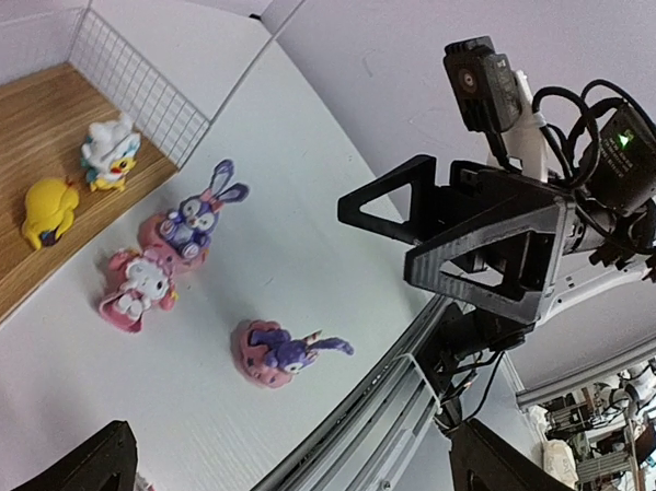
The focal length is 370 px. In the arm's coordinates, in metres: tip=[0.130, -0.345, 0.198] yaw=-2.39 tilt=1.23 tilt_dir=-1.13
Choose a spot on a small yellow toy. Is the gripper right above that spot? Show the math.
Small yellow toy: at (50, 197)
Spot straight below the gripper: (113, 466)
Gap right in the image ≈ -0.102 m
Gap up in the image ≈ 0.140 m
Image right, in the arm's axes = (cos(yaw), sin(yaw)) = (cos(-2.39), sin(-2.39)) = (-0.731, -0.683)
Image up, in the arm's axes = (-sin(yaw), cos(yaw)) = (0.683, -0.731)
Move = gap right · image right + gap up · image up = -0.102 · (-0.731, -0.683) + 0.140 · (0.683, -0.731) = (0.170, -0.033) m
Target = tip + move = (0.130, -0.345) + (0.170, -0.033) = (0.300, -0.378) m
Length of the move = √(0.170² + (-0.033)²) = 0.173 m
Lined up (within 0.02 m)? 0.173 ≥ 0.02, so no
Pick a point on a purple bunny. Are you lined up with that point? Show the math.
Purple bunny: at (187, 229)
Spot straight below the gripper: (113, 466)
Gap right in the image ≈ 0.010 m
Gap up in the image ≈ 0.199 m
Image right, in the arm's axes = (cos(yaw), sin(yaw)) = (cos(-2.39), sin(-2.39)) = (-0.731, -0.683)
Image up, in the arm's axes = (-sin(yaw), cos(yaw)) = (0.683, -0.731)
Move = gap right · image right + gap up · image up = 0.010 · (-0.731, -0.683) + 0.199 · (0.683, -0.731) = (0.129, -0.152) m
Target = tip + move = (0.130, -0.345) + (0.129, -0.152) = (0.259, -0.497) m
Length of the move = √(0.129² + (-0.152)²) = 0.199 m
Lined up (within 0.02 m)? 0.199 ≥ 0.02, so no
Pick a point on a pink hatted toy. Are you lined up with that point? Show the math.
Pink hatted toy: at (144, 273)
Spot straight below the gripper: (113, 466)
Gap right in the image ≈ -0.018 m (measured in the arm's xy plane; from this camera angle, the point appears right of the landing spot)
Gap up in the image ≈ 0.135 m
Image right, in the arm's axes = (cos(yaw), sin(yaw)) = (cos(-2.39), sin(-2.39)) = (-0.731, -0.683)
Image up, in the arm's axes = (-sin(yaw), cos(yaw)) = (0.683, -0.731)
Move = gap right · image right + gap up · image up = -0.018 · (-0.731, -0.683) + 0.135 · (0.683, -0.731) = (0.105, -0.086) m
Target = tip + move = (0.130, -0.345) + (0.105, -0.086) = (0.235, -0.431) m
Length of the move = √(0.105² + (-0.086)²) = 0.136 m
Lined up (within 0.02 m)? 0.136 ≥ 0.02, so no
